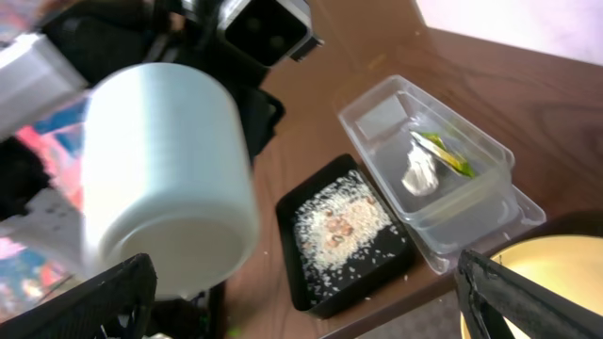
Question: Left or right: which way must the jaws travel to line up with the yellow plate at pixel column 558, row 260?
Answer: right

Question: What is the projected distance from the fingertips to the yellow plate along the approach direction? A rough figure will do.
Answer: 16 cm

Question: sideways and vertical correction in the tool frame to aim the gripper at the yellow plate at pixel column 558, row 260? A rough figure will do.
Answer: right: 25 cm, down: 14 cm

